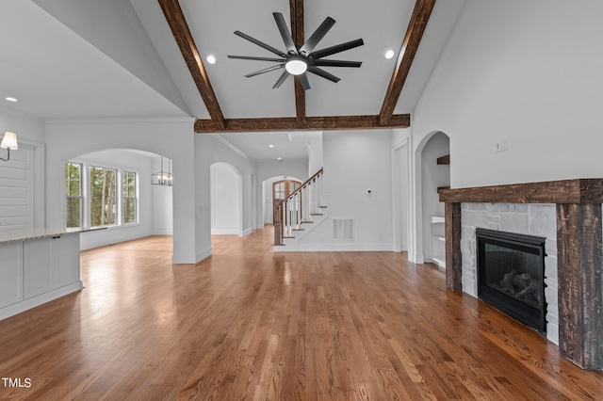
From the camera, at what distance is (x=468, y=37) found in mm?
3605

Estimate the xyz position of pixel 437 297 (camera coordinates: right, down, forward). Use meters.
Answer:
(1.73, 1.24, 3.53)

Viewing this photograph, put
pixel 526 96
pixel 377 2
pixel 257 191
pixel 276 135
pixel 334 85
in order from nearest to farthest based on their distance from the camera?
pixel 526 96 → pixel 377 2 → pixel 334 85 → pixel 276 135 → pixel 257 191

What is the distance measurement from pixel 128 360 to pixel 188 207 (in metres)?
3.67

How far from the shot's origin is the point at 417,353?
7.37ft

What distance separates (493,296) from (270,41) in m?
4.60

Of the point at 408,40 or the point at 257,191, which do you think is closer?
the point at 408,40

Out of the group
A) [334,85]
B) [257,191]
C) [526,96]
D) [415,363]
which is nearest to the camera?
[415,363]

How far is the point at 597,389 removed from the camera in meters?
1.81

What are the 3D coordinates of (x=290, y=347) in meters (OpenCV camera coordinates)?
(-0.09, 1.25, 2.35)

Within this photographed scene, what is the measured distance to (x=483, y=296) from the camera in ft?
11.0

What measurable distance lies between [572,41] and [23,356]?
5152mm

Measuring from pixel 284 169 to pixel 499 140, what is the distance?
9.22 m

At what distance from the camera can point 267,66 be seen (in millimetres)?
4633

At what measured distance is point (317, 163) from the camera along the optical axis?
802 cm

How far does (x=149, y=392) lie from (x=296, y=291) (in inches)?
86.5

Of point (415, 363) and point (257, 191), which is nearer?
point (415, 363)

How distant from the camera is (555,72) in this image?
238 cm

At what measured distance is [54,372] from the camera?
6.72 ft

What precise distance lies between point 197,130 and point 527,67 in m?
5.20

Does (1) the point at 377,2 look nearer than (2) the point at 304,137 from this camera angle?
Yes

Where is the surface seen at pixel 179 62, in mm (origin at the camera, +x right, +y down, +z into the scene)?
(-1986, -2247, 4508)

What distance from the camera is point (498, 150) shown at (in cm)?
308
